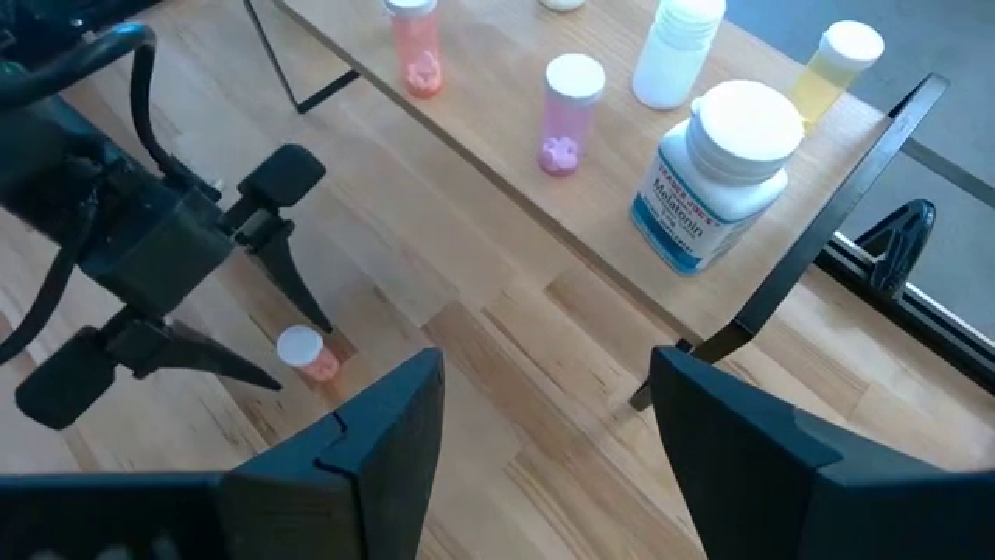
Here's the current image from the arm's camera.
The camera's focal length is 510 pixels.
**Question:** If a finger tracing straight across the picture must touch the yellowish bottle seen at 851,45 before the pink bottle seen at 576,72, does it start from the left or right?
**Answer:** Right.

**Question:** Which has fewer pixel columns between it and the image's right edge: the yellowish bottle seen at 851,45 or the pink bottle seen at 576,72?
**Answer:** The yellowish bottle.

